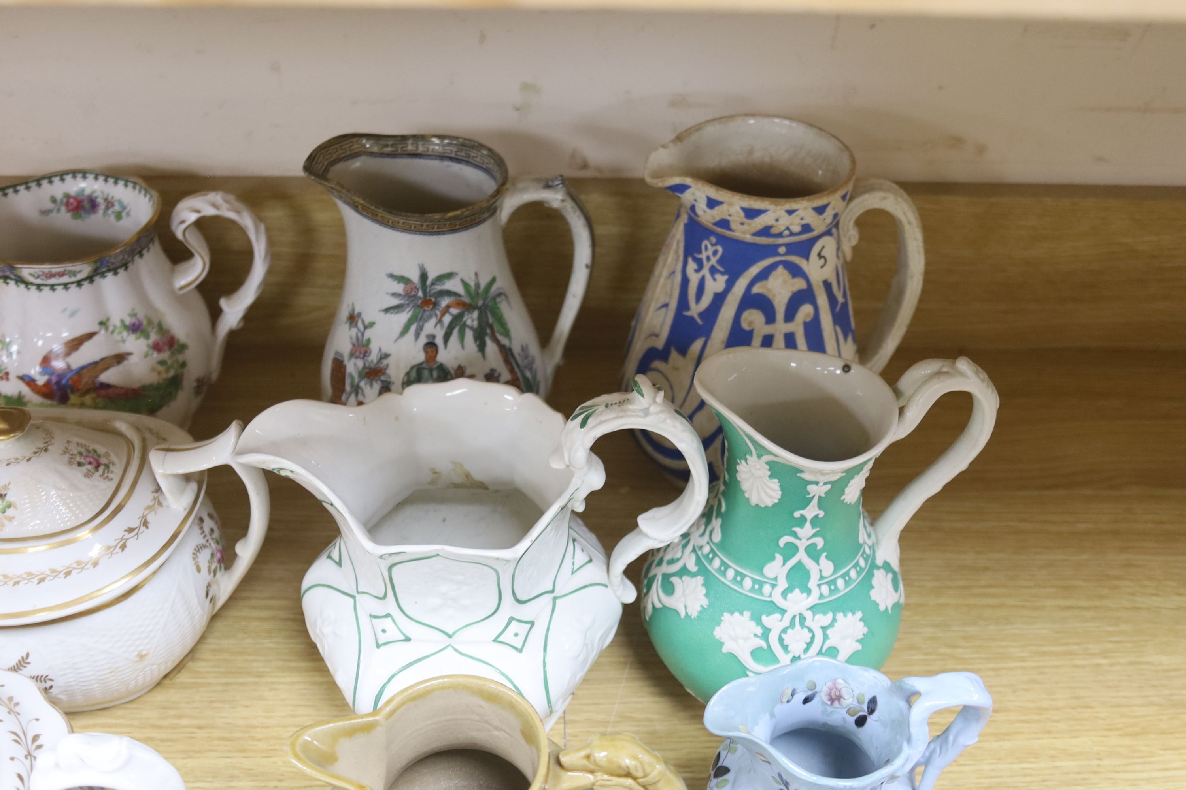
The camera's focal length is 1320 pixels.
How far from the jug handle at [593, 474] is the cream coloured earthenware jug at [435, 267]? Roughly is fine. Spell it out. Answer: seventeen centimetres
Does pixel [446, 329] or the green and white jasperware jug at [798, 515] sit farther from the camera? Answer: pixel [446, 329]
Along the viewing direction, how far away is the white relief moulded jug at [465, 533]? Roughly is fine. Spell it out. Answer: seventy-two centimetres
